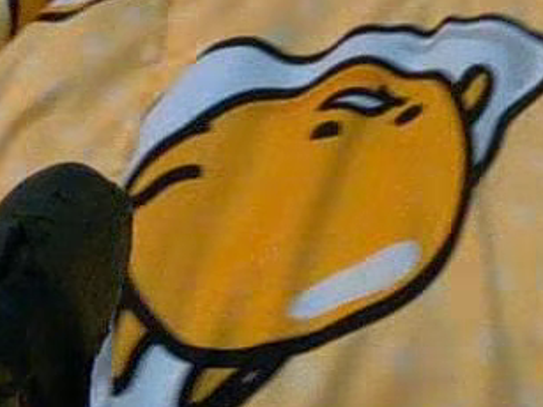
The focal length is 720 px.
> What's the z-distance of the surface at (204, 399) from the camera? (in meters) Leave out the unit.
0.226
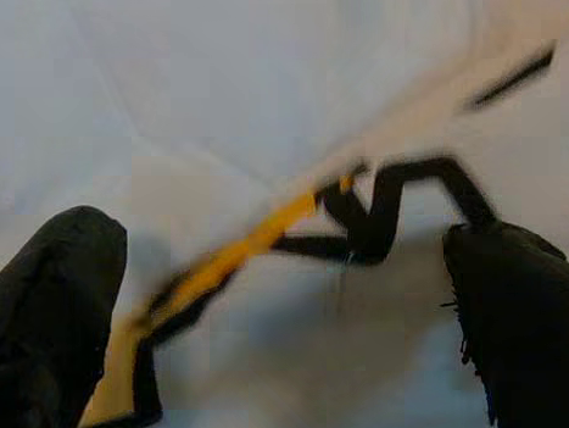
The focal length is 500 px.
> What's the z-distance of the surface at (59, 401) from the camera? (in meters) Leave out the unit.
0.066
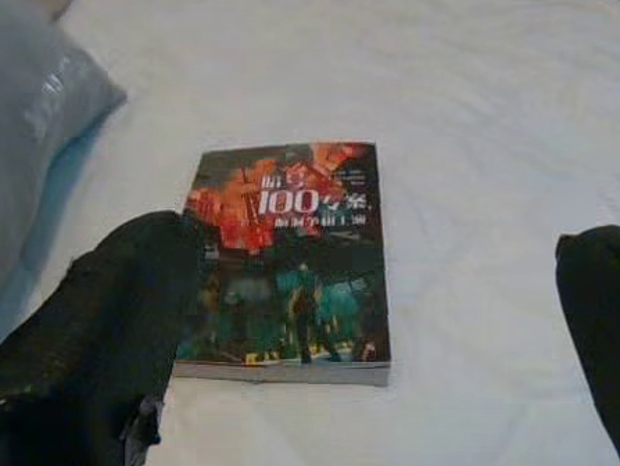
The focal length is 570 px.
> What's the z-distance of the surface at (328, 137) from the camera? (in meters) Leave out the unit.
0.499
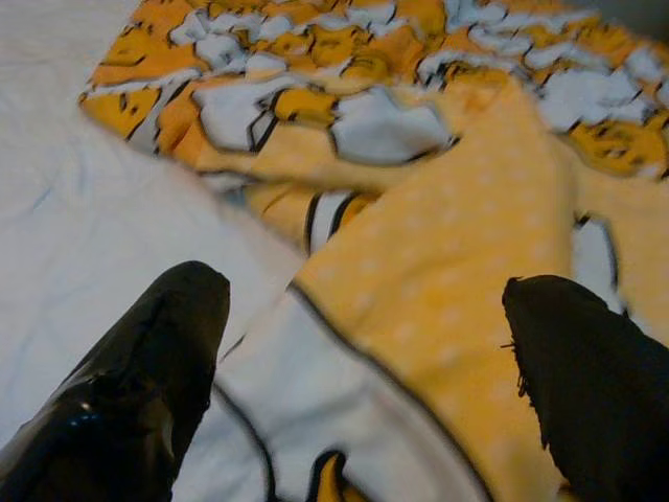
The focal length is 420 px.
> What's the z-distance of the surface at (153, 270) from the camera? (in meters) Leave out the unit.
0.324
